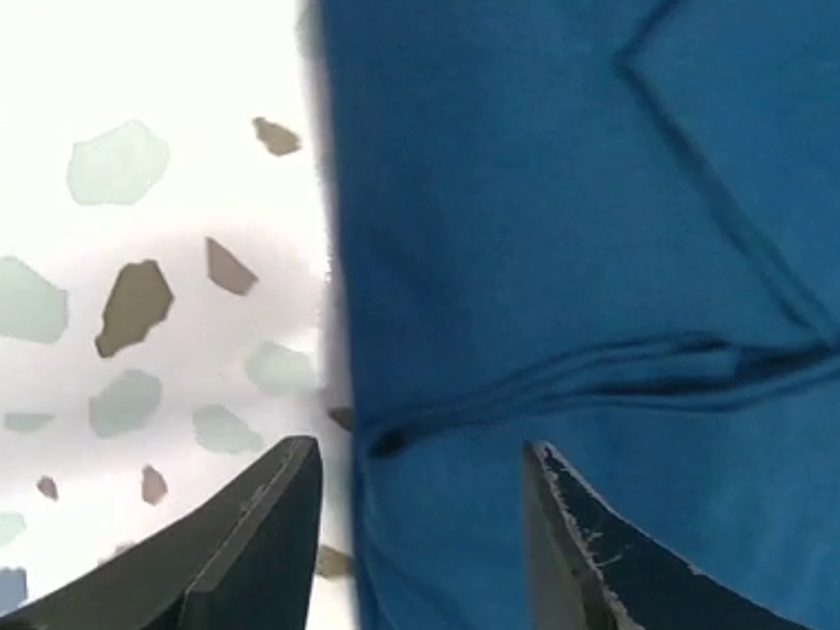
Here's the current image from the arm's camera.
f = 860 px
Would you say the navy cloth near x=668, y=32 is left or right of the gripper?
right
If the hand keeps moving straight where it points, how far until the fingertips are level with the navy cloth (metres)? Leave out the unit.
0.106
